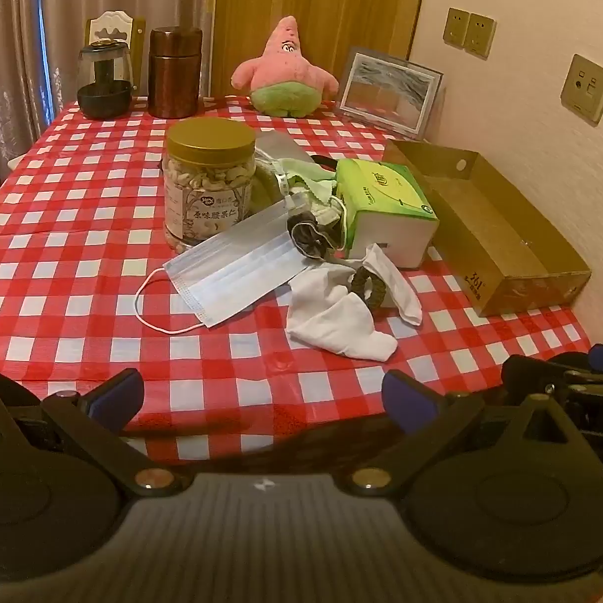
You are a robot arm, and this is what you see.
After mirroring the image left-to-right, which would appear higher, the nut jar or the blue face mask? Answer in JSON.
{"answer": "the nut jar"}
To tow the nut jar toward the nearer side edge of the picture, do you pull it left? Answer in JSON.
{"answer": "yes"}
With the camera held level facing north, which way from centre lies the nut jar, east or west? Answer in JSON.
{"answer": "west"}
